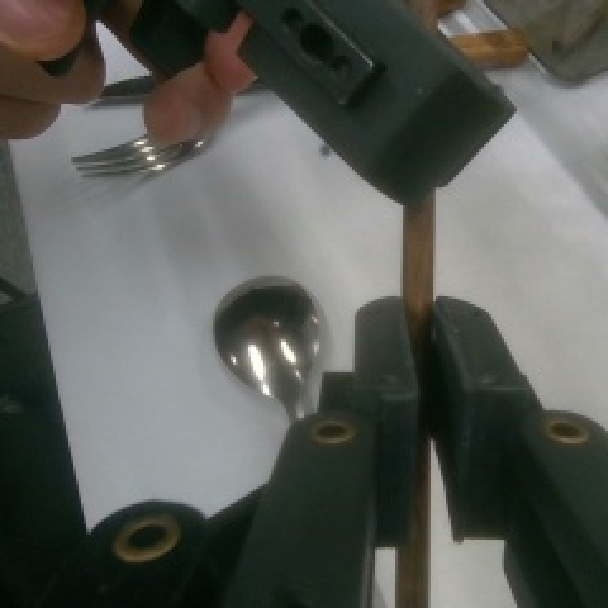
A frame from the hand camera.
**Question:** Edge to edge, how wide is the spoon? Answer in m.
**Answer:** 0.036

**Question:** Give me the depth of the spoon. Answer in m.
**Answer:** 0.199

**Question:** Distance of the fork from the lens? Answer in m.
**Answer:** 0.237

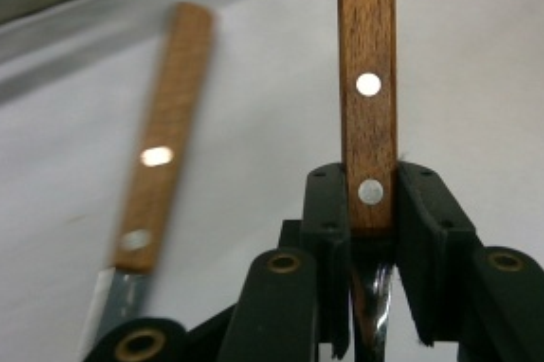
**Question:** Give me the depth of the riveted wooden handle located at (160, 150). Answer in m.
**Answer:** 0.137

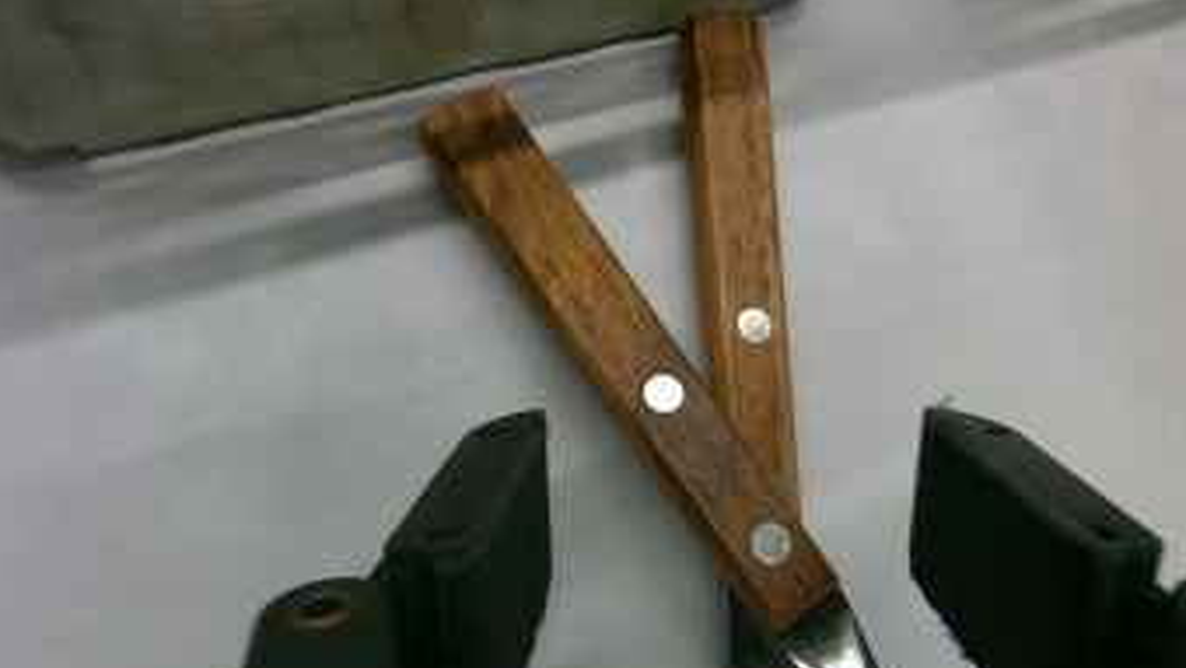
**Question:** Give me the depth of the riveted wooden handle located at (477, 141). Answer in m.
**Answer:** 0.122

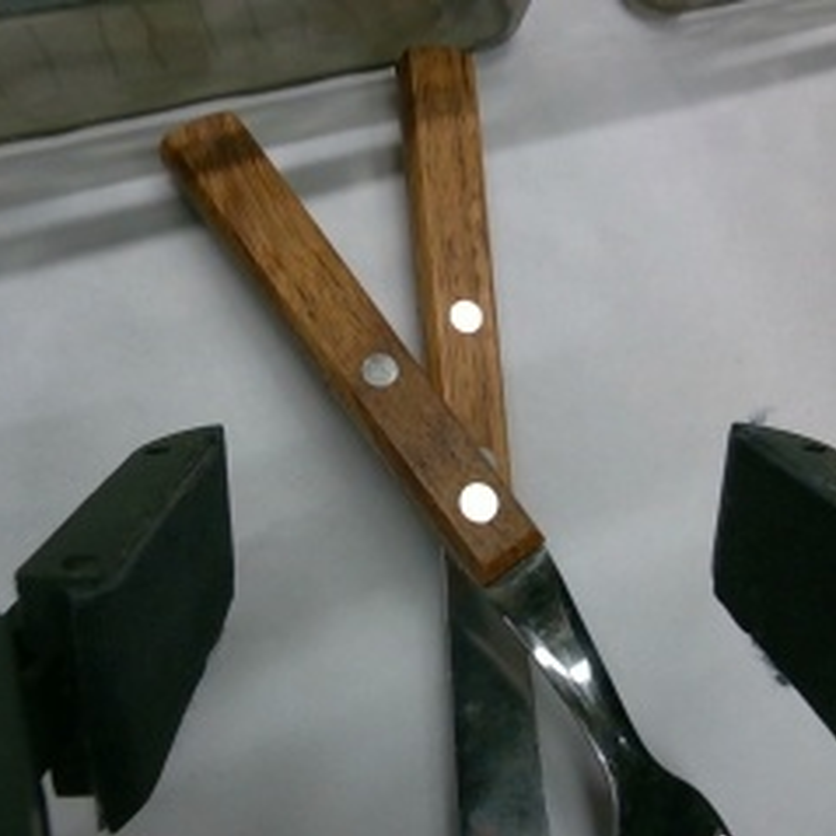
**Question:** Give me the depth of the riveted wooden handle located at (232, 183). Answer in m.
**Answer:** 0.135

